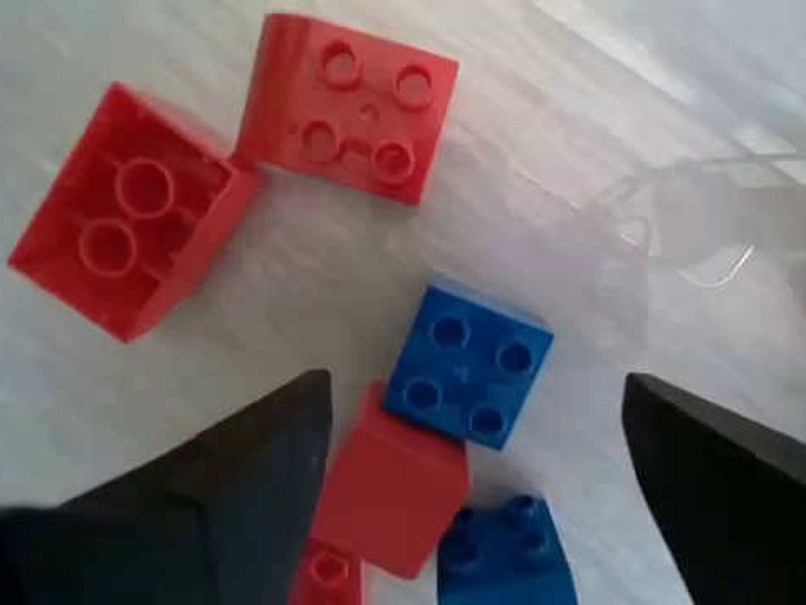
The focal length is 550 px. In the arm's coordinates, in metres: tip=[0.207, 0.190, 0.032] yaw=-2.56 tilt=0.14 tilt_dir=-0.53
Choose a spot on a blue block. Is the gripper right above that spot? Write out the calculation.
Blue block: at (476, 347)
Going straight down, the gripper lands at: (479, 363)
Error right in the picture ≈ -0.001 m
Error up in the picture ≈ 0.004 m
Picture right, in the arm's axes = (cos(yaw), sin(yaw)) = (cos(-2.56), sin(-2.56)) = (-0.836, -0.549)
Picture up, in the arm's axes = (-sin(yaw), cos(yaw)) = (0.549, -0.836)
Move = error right × picture right + error up × picture up = -0.001 × (-0.836, -0.549) + 0.004 × (0.549, -0.836) = (0.003, -0.003) m
New position = tip + move = (0.207, 0.190) + (0.003, -0.003) = (0.210, 0.187) m
Distance to move = √(0.003² + (-0.003)²) = 0.004 m
Lined up (within 0.02 m)? 0.004 < 0.02, so yes
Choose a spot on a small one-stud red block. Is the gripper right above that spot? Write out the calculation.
Small one-stud red block: at (397, 479)
Going straight down, the gripper lands at: (479, 363)
Error right in the picture ≈ -0.018 m
Error up in the picture ≈ -0.025 m
Picture right, in the arm's axes = (cos(yaw), sin(yaw)) = (cos(-2.56), sin(-2.56)) = (-0.836, -0.549)
Picture up, in the arm's axes = (-sin(yaw), cos(yaw)) = (0.549, -0.836)
Move = error right × picture right + error up × picture up = -0.018 × (-0.836, -0.549) + (-0.025) × (0.549, -0.836) = (0.001, 0.031) m
New position = tip + move = (0.207, 0.190) + (0.001, 0.031) = (0.208, 0.221) m
Distance to move = √(0.001² + 0.031²) = 0.031 m
Lined up (within 0.02 m)? 0.031 ≥ 0.02, so no
